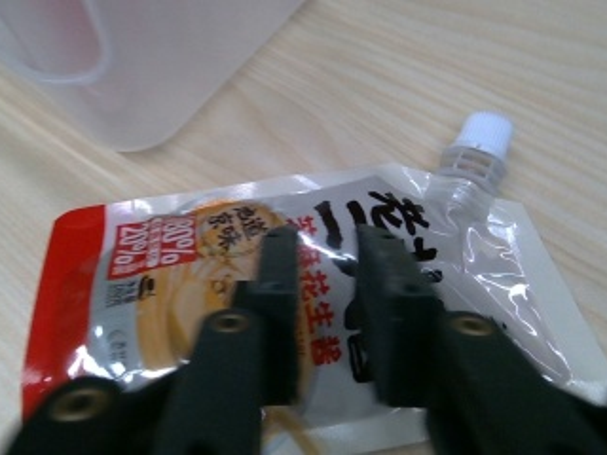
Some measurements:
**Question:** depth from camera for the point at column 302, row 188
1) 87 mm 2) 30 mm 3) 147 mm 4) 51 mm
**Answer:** 3

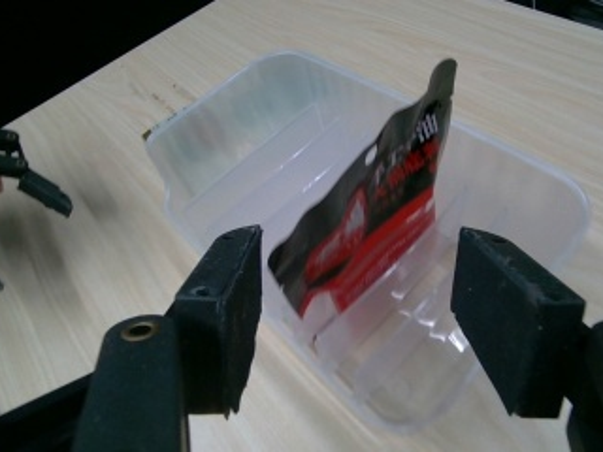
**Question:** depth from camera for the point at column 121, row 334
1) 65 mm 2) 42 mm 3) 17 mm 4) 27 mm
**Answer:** 1

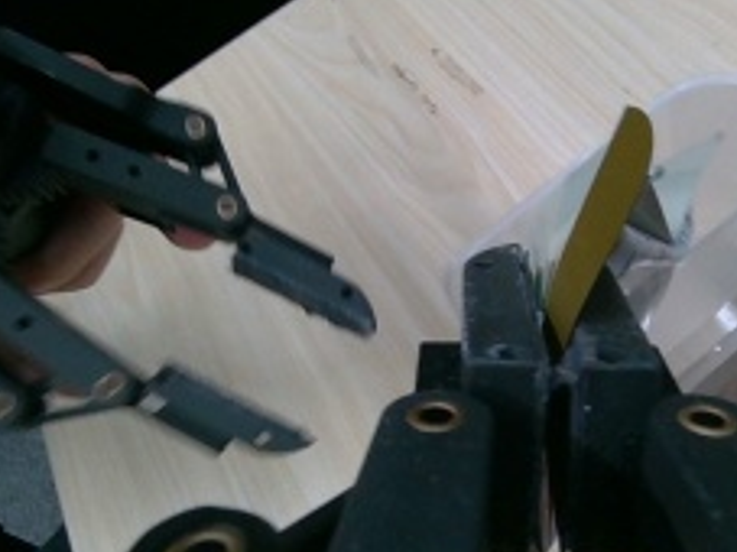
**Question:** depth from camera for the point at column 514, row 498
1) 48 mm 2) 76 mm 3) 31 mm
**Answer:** 2

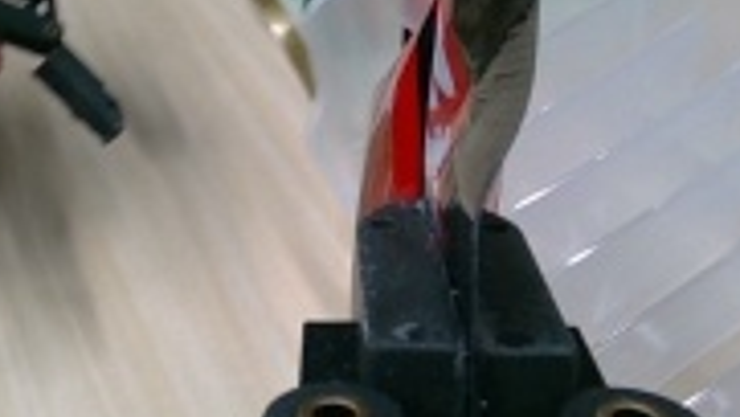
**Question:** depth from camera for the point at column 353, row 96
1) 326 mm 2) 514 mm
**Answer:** 1

